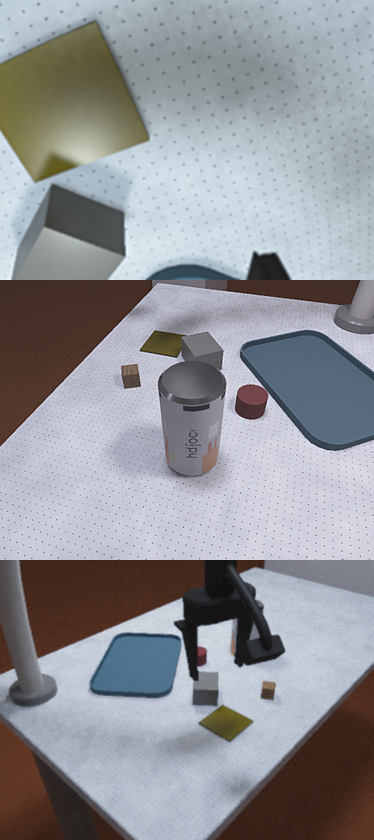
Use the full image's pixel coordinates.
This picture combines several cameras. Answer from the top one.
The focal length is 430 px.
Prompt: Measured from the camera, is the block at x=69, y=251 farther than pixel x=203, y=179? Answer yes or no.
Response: no

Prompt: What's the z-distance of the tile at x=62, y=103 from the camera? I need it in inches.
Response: 8.3 inches

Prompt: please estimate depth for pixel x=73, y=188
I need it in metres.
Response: 0.244 metres

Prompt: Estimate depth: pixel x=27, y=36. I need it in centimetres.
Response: 19.5 centimetres

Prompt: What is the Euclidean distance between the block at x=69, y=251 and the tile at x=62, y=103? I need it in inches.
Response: 3.1 inches

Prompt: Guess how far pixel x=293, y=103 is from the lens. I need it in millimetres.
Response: 236 millimetres

